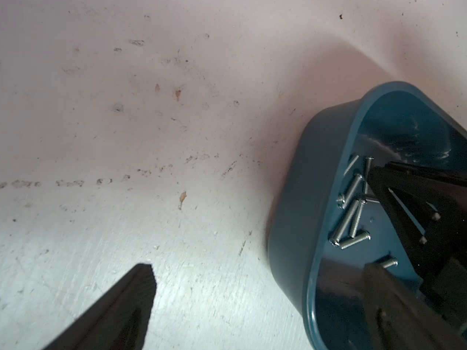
Relative to the end effector, the screw at (364, 235) falls on the right.
The remaining forward travel before the fingers are even with the screw at (364, 235) is 0.104 m.
